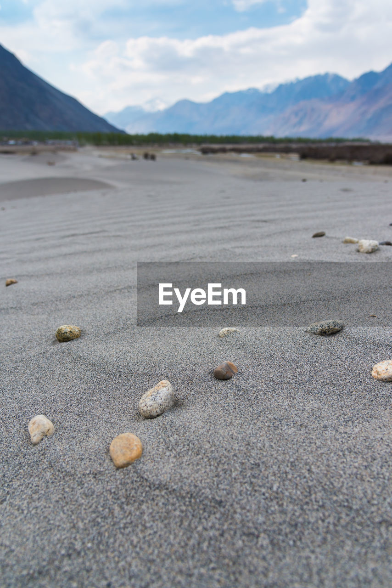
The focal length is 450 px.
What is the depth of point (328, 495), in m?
0.37
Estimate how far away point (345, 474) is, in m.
0.38
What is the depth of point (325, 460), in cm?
39.7
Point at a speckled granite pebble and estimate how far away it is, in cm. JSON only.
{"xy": [157, 400], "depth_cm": 47.4}
